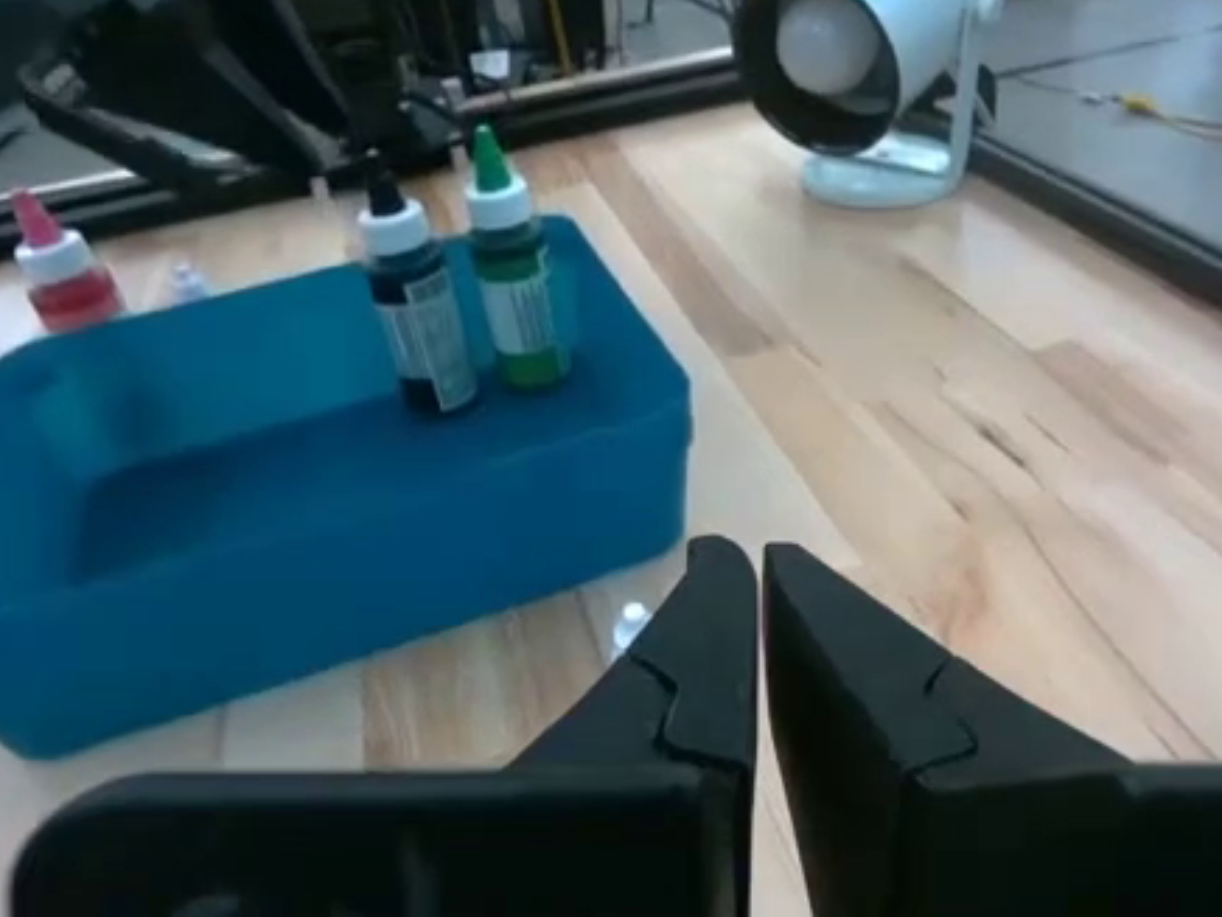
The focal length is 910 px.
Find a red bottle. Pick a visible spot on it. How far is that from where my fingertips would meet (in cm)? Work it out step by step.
Where the fingertips would meet: pixel (754, 571), depth ~ 10.9 cm
Red bottle: pixel (77, 298), depth ~ 40.6 cm
Forward = object depth - fingertip depth = 40.6 - 10.9 = 29.7 cm
Right of the fingertips ~ -27.6 cm
Down from the fingertips ~ -7.2 cm
Distance = sqrt(forward**2 + right**2 + down**2) = sqrt(29.7**2 + (-27.6)**2 + (-7.2)**2) = 41.2 cm
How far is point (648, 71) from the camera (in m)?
0.811
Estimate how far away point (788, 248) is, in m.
0.531
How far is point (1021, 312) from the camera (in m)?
0.446
